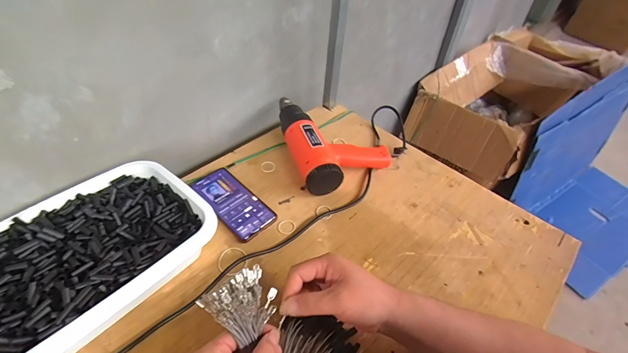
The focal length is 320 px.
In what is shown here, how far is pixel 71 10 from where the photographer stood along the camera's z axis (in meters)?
0.437

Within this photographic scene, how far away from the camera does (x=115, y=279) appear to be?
0.393 meters

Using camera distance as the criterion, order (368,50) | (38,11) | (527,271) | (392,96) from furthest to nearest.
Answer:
(392,96) > (368,50) > (527,271) > (38,11)

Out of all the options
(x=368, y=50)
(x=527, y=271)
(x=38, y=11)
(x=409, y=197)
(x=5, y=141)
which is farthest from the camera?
(x=368, y=50)

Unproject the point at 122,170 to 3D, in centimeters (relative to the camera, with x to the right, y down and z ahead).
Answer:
(-31.1, -0.9, 52.7)

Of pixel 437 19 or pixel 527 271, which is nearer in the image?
pixel 527 271

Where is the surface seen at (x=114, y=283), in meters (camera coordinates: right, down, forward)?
(-0.240, 0.128, 0.390)

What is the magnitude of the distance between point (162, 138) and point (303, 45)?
40.3cm

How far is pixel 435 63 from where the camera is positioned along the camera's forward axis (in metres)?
1.555

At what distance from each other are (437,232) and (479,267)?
8.4 centimetres

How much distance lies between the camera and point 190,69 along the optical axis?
2.002 feet

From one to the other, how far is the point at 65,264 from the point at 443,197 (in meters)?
0.609

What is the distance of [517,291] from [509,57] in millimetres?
1812

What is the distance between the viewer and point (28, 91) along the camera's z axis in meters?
0.443

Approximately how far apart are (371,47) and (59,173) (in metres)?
0.889

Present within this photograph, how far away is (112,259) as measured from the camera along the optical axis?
41.4 cm

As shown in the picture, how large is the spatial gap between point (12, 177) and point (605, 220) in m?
2.189

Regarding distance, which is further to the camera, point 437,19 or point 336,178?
point 437,19

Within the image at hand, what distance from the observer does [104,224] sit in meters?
0.452

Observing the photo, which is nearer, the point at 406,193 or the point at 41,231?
the point at 41,231

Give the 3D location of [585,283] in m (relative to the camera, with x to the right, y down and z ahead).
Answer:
(1.143, 0.449, 1.363)

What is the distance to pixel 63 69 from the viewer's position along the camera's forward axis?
1.502 ft

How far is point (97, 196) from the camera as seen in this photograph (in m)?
0.484
